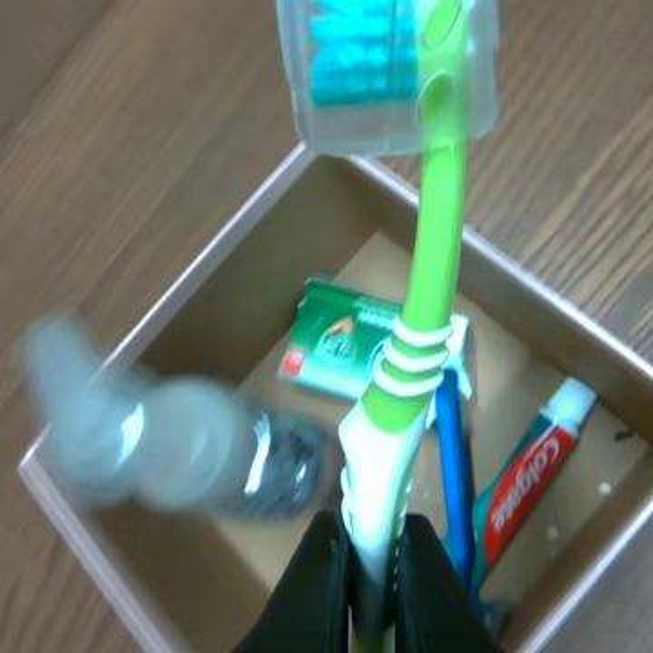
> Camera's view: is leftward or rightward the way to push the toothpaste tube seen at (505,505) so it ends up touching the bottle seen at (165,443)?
leftward
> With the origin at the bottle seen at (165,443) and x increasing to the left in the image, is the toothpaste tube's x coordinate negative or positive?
negative
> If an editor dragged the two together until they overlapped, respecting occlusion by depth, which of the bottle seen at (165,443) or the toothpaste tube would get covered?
the toothpaste tube
